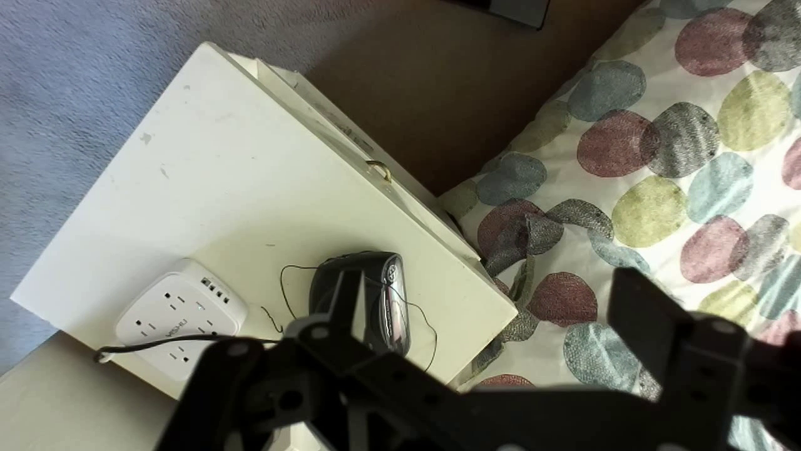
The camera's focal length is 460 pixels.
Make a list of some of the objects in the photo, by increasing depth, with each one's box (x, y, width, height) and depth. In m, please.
1. white power strip: [115, 259, 133, 122]; 0.481 m
2. white nightstand: [12, 44, 504, 339]; 0.485 m
3. black plastic object: [309, 251, 102, 104]; 0.488 m
4. polka dot bedding: [441, 0, 360, 398]; 0.809 m

